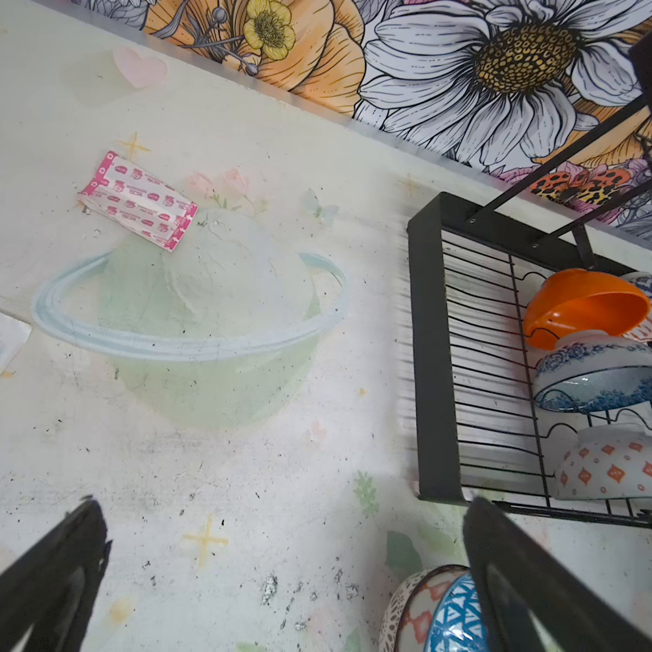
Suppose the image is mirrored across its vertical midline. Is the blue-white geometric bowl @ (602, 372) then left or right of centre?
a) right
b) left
b
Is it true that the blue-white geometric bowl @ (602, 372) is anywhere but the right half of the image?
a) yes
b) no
b
